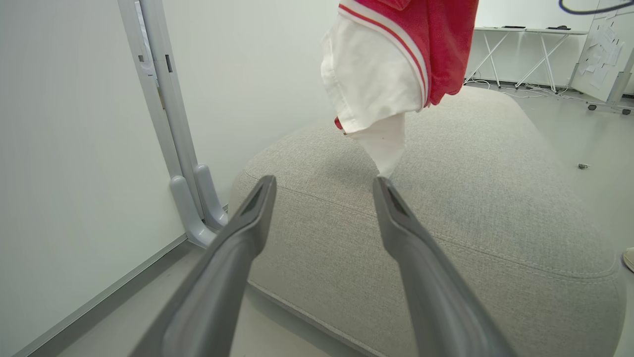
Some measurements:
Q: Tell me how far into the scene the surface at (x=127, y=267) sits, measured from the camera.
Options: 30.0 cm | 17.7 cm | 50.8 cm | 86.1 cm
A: 50.8 cm
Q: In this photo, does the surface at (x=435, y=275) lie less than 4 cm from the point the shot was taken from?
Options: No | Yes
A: No
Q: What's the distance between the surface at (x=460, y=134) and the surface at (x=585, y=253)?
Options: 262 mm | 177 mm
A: 262 mm
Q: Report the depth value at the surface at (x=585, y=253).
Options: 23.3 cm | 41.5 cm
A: 23.3 cm
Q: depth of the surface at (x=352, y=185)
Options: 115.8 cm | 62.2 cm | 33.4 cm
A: 33.4 cm
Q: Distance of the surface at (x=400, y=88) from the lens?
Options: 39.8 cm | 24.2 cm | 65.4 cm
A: 24.2 cm
